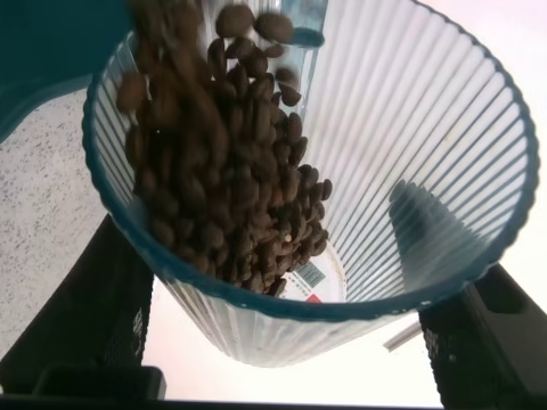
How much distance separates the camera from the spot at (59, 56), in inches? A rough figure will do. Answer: 5
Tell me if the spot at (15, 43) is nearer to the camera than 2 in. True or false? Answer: False.
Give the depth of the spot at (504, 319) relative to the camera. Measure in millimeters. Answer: 81
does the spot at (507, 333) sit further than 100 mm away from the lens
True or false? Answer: False.
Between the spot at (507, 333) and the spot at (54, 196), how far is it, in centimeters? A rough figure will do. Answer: 31
